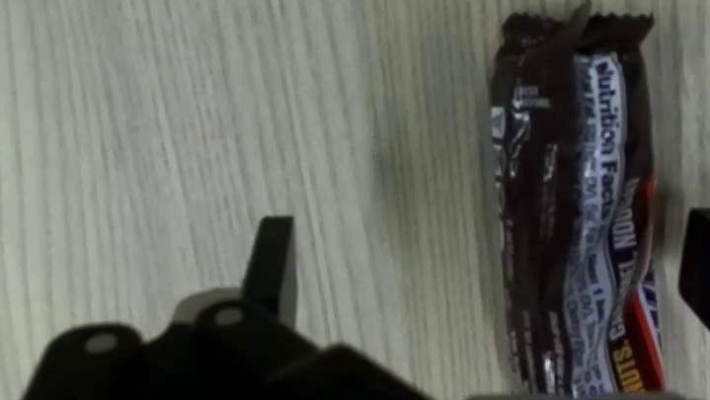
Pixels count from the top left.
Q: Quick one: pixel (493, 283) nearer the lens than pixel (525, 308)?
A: no
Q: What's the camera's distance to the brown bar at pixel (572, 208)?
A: 15.2cm
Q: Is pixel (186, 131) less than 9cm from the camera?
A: no
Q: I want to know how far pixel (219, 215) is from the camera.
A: 20.1cm
